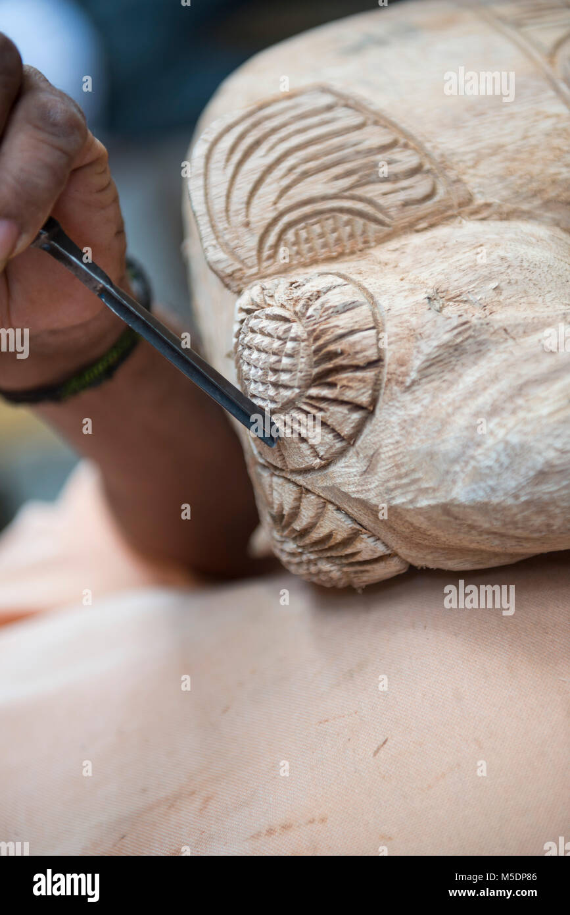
How wide is the wood carving tool seen at x=152, y=330 where the fingers would close on it?
=> 0.9 cm
How far away does the wood carving tool seen at x=152, y=330 sit from the point where this was shot?
=> 40.2 cm
